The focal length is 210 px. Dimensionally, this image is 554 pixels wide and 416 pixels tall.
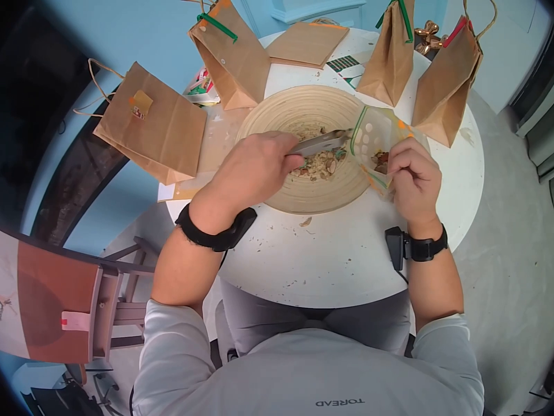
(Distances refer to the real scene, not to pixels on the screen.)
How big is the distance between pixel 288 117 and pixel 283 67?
0.235 meters

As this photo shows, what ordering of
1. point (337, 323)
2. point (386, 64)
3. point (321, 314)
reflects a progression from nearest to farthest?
point (386, 64), point (337, 323), point (321, 314)

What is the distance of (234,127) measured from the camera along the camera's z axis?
497 millimetres

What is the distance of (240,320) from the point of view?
1.508 feet

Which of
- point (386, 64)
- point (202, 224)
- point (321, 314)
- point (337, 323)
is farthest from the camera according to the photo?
point (321, 314)

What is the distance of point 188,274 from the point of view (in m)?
0.257

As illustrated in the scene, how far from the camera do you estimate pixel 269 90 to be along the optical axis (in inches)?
19.97

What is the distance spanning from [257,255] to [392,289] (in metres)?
0.261

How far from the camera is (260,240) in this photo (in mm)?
404

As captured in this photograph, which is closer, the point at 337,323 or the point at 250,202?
the point at 250,202

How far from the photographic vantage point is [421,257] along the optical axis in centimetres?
26.1

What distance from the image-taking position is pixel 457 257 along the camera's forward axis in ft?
2.298

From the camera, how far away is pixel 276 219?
408 millimetres

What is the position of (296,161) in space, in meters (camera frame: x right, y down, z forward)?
(0.026, -0.064, 0.291)

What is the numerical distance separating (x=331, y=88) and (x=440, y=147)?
0.282m

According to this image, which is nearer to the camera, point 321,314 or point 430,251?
point 430,251

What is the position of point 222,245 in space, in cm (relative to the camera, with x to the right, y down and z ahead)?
(-7.2, 5.0, 27.4)

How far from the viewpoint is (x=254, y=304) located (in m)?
0.453

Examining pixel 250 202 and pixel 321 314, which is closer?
pixel 250 202

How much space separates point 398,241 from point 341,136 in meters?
0.184

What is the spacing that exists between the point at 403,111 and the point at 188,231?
1.672 feet

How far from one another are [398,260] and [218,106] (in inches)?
22.43

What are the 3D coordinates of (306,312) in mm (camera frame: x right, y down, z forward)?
(81, 292, 540)
